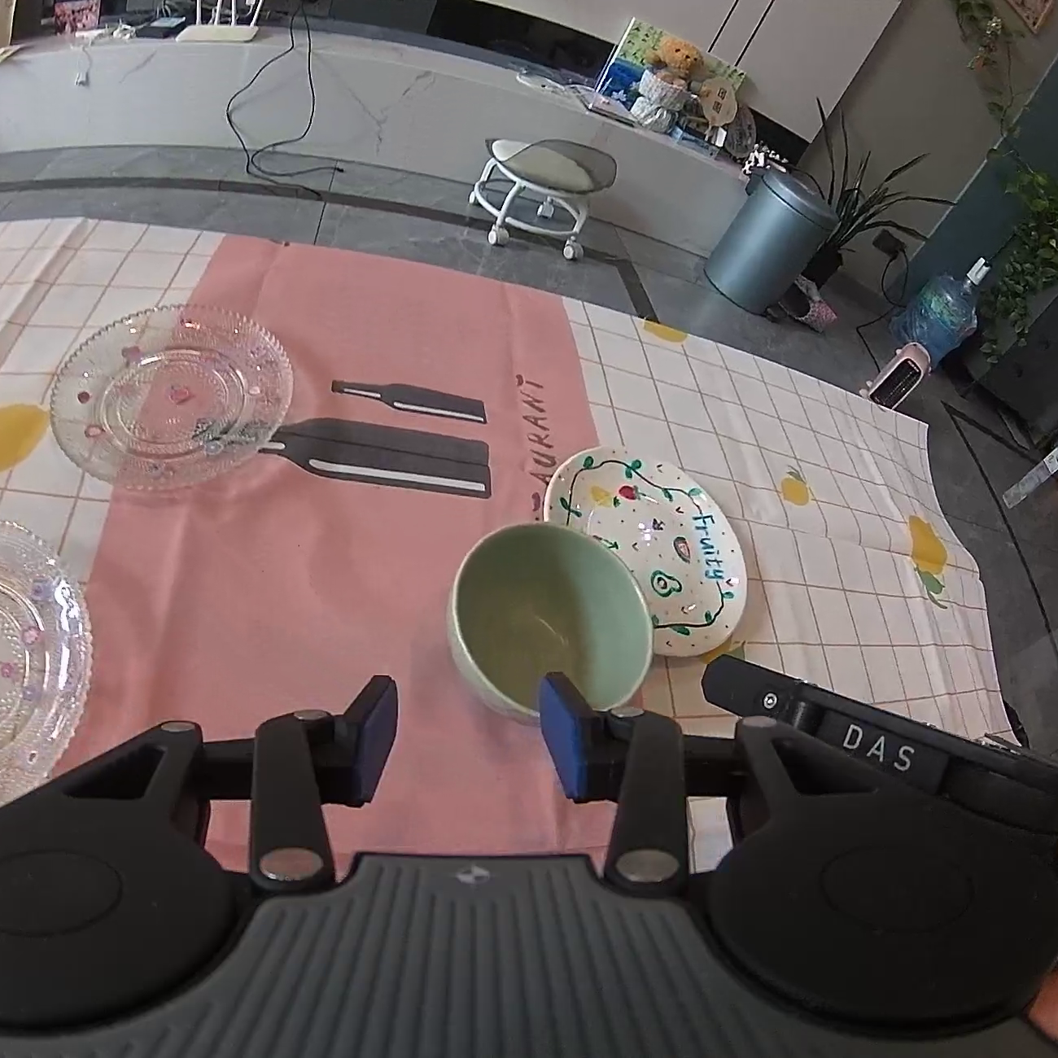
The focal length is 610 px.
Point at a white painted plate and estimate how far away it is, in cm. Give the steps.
Location: (647, 512)
Opposite edges: (581, 451), (731, 633)
Size in the image = sqrt((731 - 581)^2 + (633 - 451)^2) = 236 px
Real size ≈ 15.2 cm
Distance from the camera = focal length * real size / size in the image = 610 * 15.2 / 236 = 39.3 cm
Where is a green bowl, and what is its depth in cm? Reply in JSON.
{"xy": [543, 601], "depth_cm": 31.4}
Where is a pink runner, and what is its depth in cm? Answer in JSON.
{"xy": [249, 596], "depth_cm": 28.6}
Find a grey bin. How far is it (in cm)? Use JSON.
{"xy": [783, 225], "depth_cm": 131.1}
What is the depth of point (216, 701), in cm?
25.5
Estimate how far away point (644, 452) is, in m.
0.43
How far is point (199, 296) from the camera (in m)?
0.38
